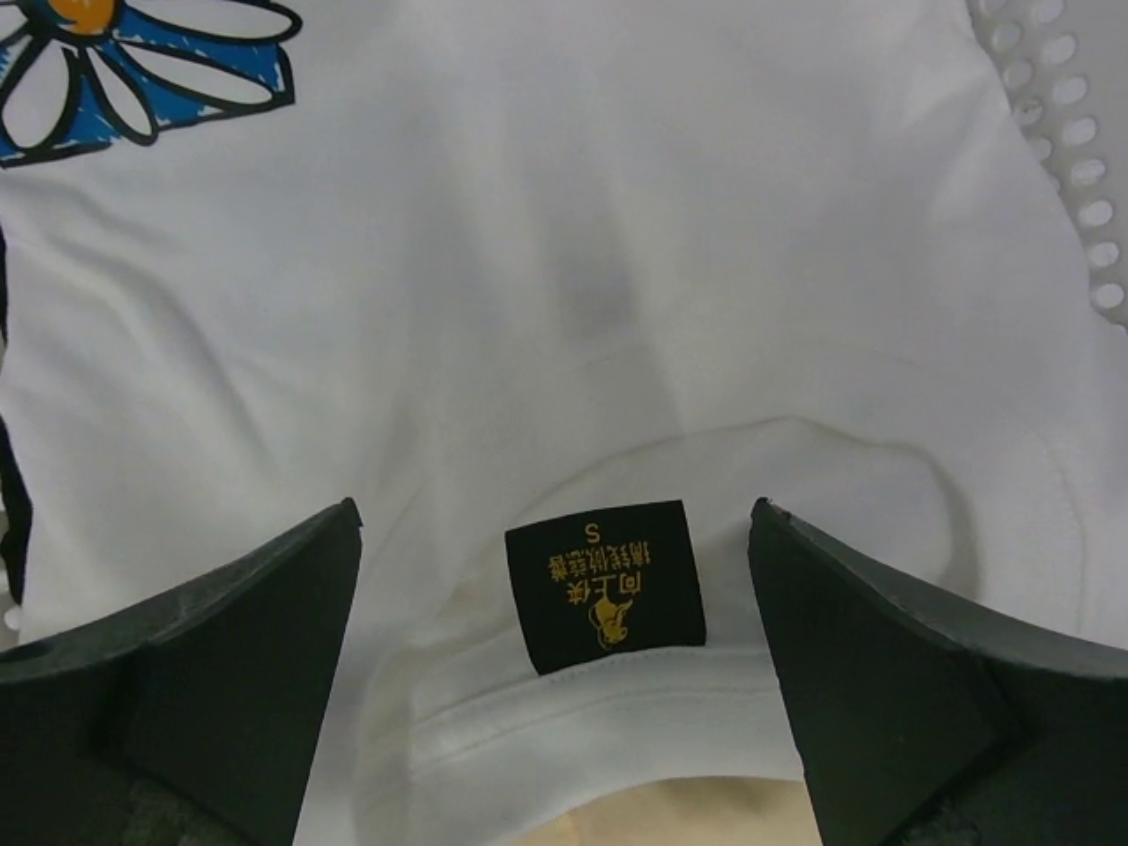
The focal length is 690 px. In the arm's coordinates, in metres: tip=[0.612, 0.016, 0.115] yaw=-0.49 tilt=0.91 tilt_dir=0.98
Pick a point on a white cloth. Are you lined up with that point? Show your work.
White cloth: at (550, 256)
Where the gripper would land if it went straight down: (539, 509)
Error right in the picture ≈ 0.004 m
Error up in the picture ≈ 0.068 m
Picture right, in the arm's axes = (cos(yaw), sin(yaw)) = (cos(-0.49), sin(-0.49)) = (0.882, -0.471)
Picture up, in the arm's axes = (-sin(yaw), cos(yaw)) = (0.471, 0.882)
Move = error right * picture right + error up * picture up = 0.004 * (0.882, -0.471) + 0.068 * (0.471, 0.882) = (0.036, 0.058) m
Target = tip + move = (0.612, 0.016) + (0.036, 0.058) = (0.648, 0.074) m
Distance to move = sqrt(0.036^2 + 0.058^2) = 0.068 m
Lined up (within 0.02 m)? 0.068 >= 0.02, so no
